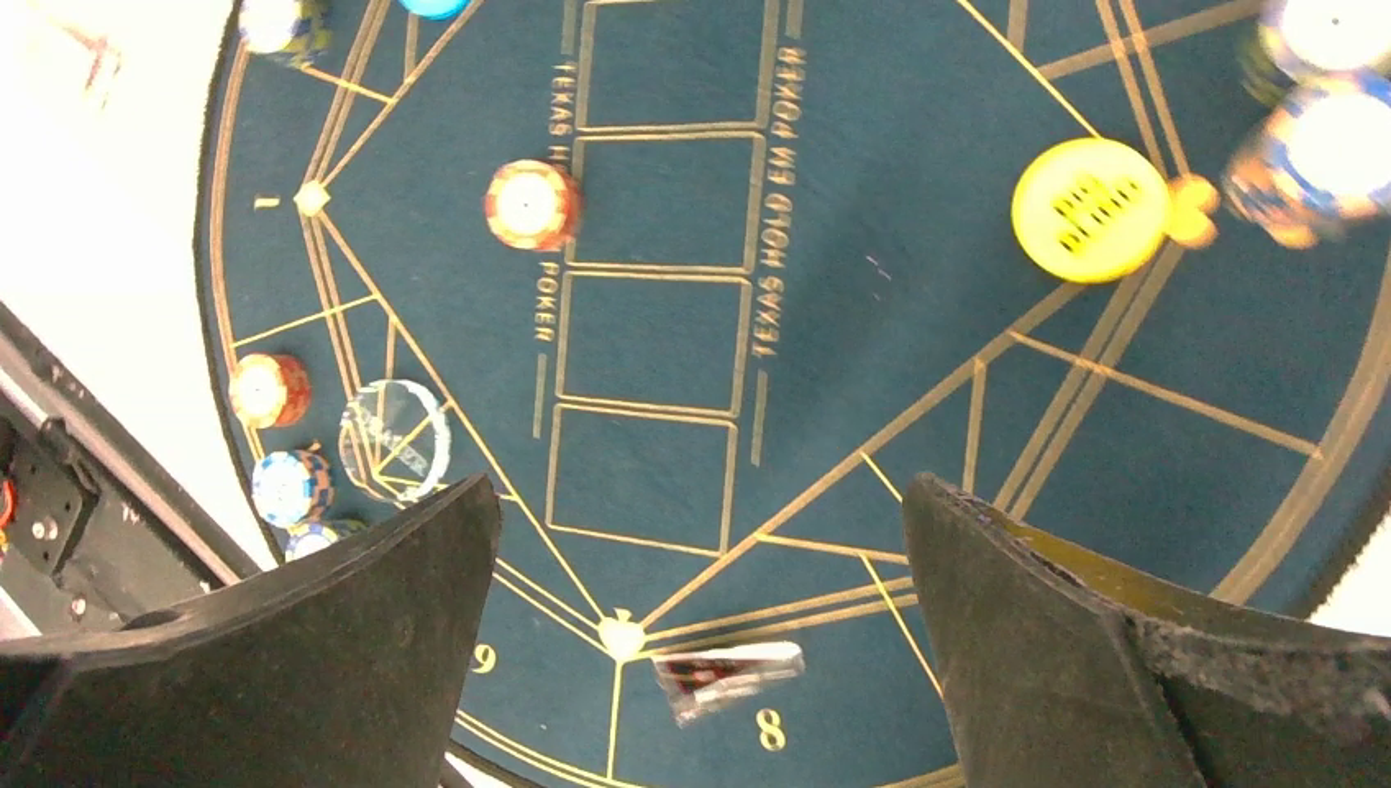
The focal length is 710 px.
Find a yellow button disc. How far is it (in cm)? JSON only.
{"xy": [1088, 212], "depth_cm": 26.2}
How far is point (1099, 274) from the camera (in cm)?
26.2
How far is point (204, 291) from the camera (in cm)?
41.5
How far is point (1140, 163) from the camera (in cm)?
25.8
